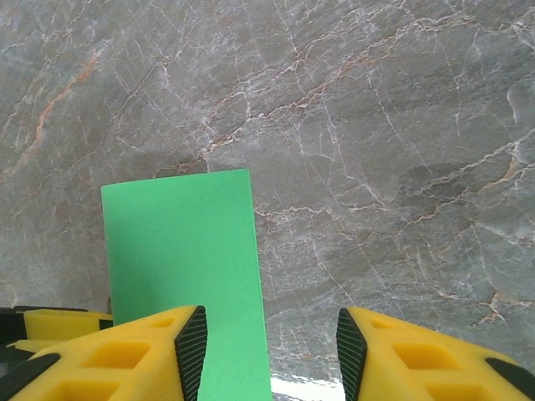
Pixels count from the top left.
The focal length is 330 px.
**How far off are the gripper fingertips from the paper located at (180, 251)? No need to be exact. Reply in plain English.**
It measures 9 centimeters.

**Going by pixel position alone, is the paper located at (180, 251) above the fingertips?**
Yes.

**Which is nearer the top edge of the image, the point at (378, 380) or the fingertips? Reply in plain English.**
The fingertips are closer to the top edge than the point at (378, 380).

